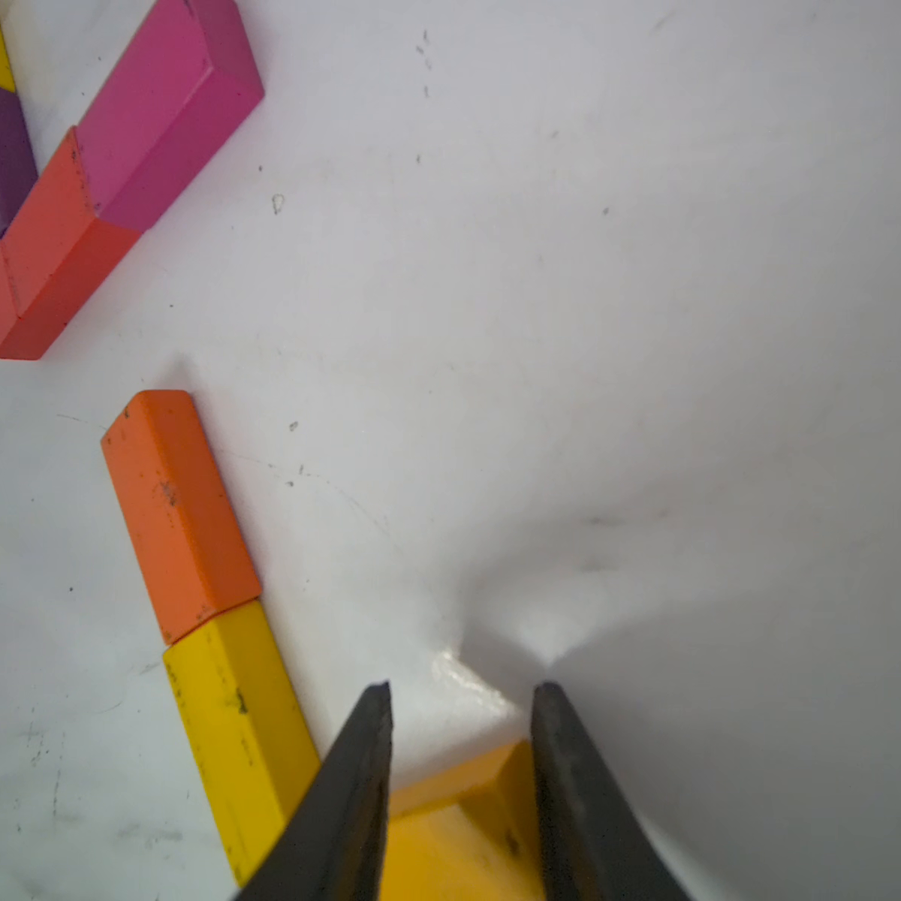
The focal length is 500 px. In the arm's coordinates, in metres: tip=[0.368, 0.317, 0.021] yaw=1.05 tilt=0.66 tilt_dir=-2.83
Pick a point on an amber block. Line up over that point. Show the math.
Amber block: at (465, 812)
Spot straight below the gripper: (484, 695)
Gap right in the picture: about 0.004 m
Gap up in the picture: about -0.011 m
Picture right, in the arm's axes = (cos(yaw), sin(yaw)) = (cos(1.05), sin(1.05)) = (0.498, 0.867)
Picture up, in the arm's axes = (-sin(yaw), cos(yaw)) = (-0.867, 0.498)
Move = gap right * picture right + gap up * picture up = 0.004 * (0.498, 0.867) + (-0.011) * (-0.867, 0.498) = (0.012, -0.002) m
Goal = tip + move = (0.368, 0.317) + (0.012, -0.002) = (0.380, 0.315) m
Distance to move = sqrt(0.012^2 + (-0.002)^2) = 0.012 m
Lined up before moving (within 0.02 m)? 0.012 < 0.02, so yes
